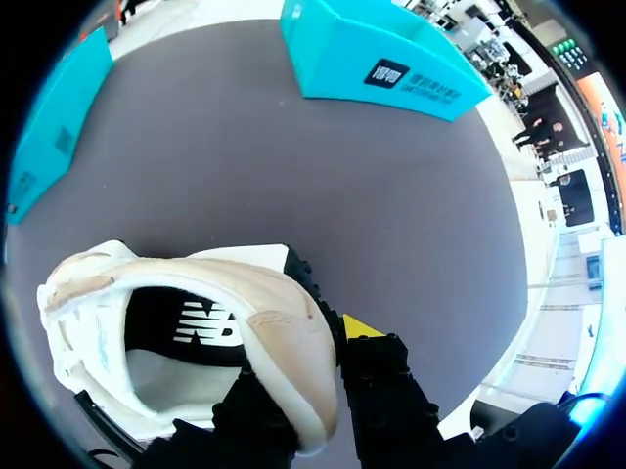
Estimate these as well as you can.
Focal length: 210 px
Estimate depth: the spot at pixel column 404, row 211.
27.0 cm from the camera.
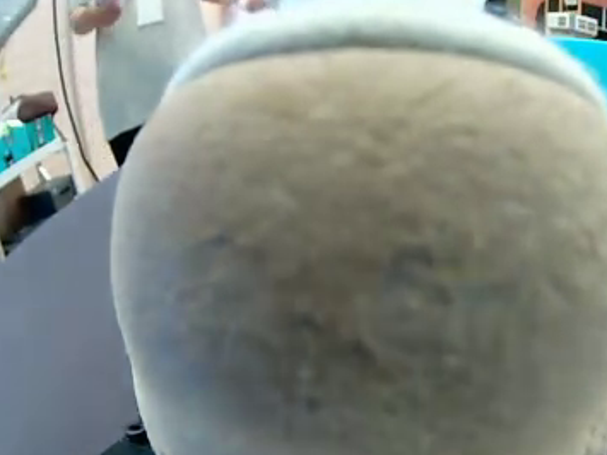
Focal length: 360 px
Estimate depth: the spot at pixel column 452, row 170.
3.7 cm from the camera.
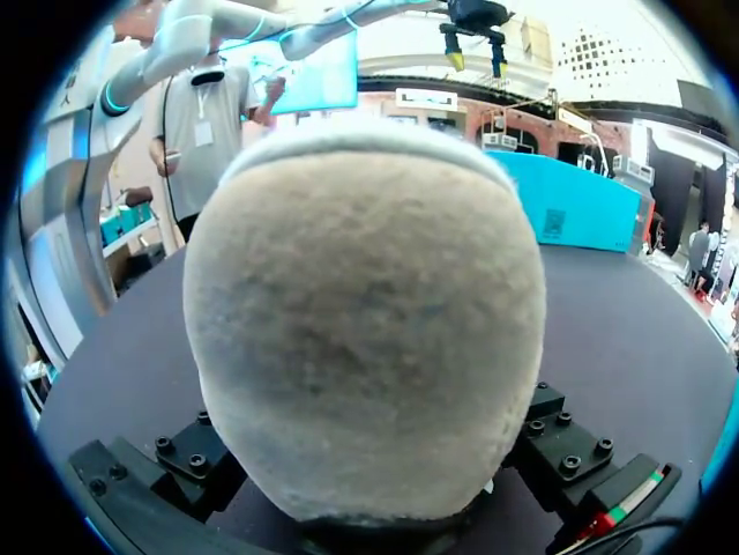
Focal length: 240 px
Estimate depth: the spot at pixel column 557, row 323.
17.2 cm from the camera.
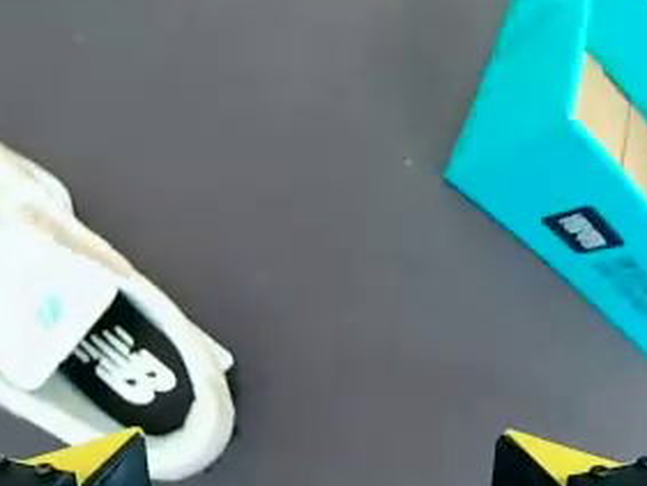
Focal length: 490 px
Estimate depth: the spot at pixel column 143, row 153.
30.5 cm from the camera.
